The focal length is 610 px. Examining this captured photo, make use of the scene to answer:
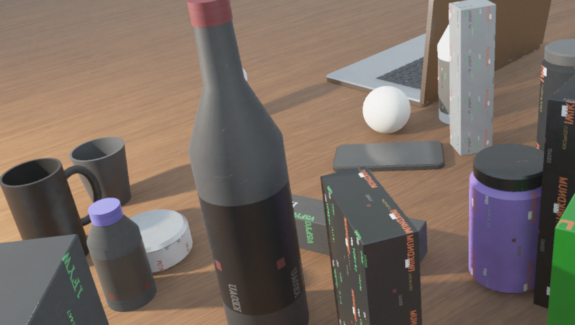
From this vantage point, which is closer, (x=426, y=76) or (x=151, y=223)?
(x=151, y=223)

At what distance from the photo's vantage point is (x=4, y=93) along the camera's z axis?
130.6 cm

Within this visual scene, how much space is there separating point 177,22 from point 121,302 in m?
1.21

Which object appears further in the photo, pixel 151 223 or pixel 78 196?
pixel 78 196

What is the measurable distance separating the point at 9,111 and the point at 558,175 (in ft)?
3.47

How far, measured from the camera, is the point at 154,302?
61.3cm

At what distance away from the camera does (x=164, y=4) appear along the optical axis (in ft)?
6.31

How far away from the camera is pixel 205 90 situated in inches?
17.86

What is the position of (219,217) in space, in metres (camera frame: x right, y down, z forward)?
(-0.054, 0.043, 0.477)

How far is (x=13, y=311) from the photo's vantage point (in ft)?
0.98

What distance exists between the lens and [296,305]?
531 millimetres

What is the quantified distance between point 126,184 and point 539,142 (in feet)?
1.73

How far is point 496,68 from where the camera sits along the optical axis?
1.05 metres

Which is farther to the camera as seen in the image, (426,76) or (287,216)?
(426,76)

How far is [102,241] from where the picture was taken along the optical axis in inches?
22.54

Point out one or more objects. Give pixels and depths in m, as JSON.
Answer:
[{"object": "cup", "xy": [105, 166], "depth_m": 0.759}, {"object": "phone", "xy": [390, 156], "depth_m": 0.806}, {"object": "bottle", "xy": [119, 257], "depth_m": 0.578}, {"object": "ball", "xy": [386, 110], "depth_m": 0.847}]

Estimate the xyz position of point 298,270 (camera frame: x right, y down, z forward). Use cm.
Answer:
(1.0, 9.4, 52.6)

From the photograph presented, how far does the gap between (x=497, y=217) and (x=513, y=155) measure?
0.190 feet
